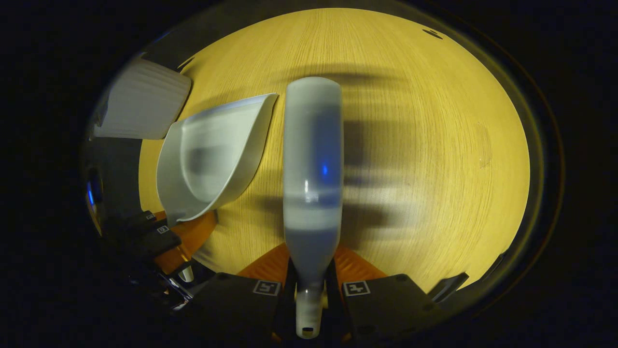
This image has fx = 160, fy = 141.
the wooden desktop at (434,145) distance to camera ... 10.4 cm
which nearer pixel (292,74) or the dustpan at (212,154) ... Pixel (292,74)
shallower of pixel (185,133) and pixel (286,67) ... Pixel (286,67)
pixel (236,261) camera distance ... 18.8 cm
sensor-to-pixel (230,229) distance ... 18.0 cm
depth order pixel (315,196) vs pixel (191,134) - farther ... Pixel (191,134)
